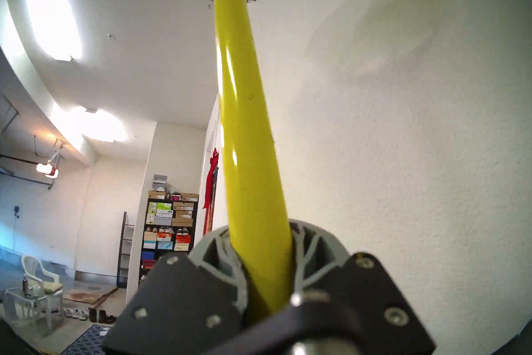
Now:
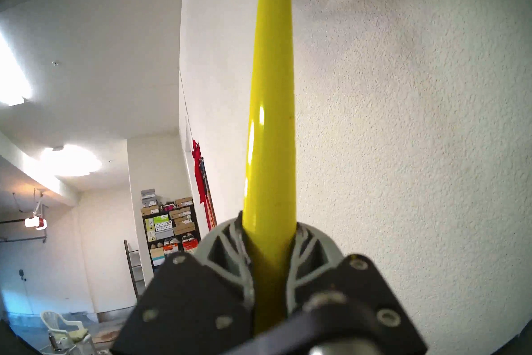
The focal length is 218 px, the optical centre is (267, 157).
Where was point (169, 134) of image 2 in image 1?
[196, 129]
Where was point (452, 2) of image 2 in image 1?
[450, 186]
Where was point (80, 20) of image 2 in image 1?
[143, 4]
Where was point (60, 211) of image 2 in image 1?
[74, 166]
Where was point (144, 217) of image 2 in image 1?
[149, 199]
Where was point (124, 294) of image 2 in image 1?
[107, 261]
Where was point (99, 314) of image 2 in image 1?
[77, 272]
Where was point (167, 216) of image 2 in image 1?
[170, 205]
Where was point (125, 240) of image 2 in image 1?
[125, 212]
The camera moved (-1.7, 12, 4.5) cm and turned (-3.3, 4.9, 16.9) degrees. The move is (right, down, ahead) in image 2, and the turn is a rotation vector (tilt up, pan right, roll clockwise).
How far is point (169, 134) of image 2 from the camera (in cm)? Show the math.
Same point in image 1: (196, 129)
Lens distortion: small
With the camera's turn undone = (196, 129) rotated by (3.3, -4.9, -16.9) degrees = (167, 141)
Parallax in y = 141 − 134 = 7 px, too small to triangulate
Depth ≈ 383.0 cm
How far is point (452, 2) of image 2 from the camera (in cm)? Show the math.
Same point in image 1: (450, 186)
Lens distortion: too large to triangulate
Depth ≈ 16.8 cm
